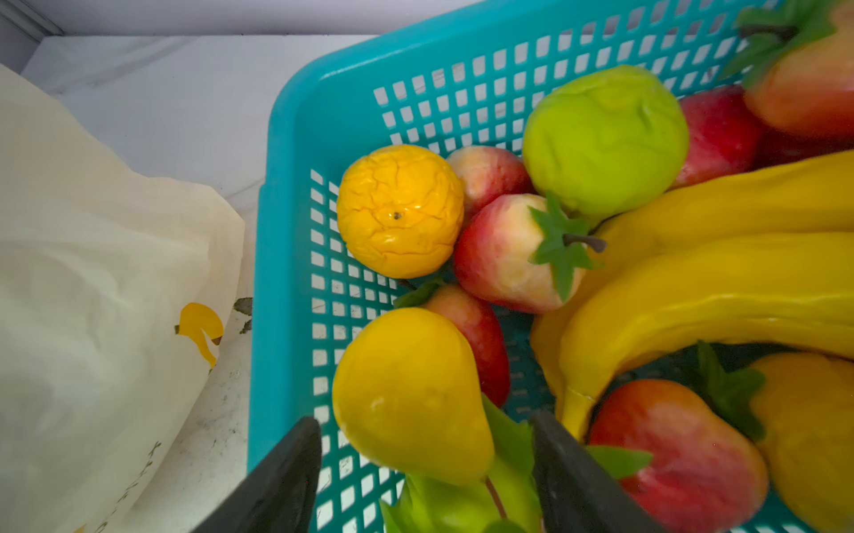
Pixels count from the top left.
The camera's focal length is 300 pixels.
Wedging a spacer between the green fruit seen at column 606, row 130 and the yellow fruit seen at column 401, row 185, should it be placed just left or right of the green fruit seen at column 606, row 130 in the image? Left
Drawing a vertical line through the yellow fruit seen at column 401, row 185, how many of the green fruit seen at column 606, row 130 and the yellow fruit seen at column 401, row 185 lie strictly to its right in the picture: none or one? One
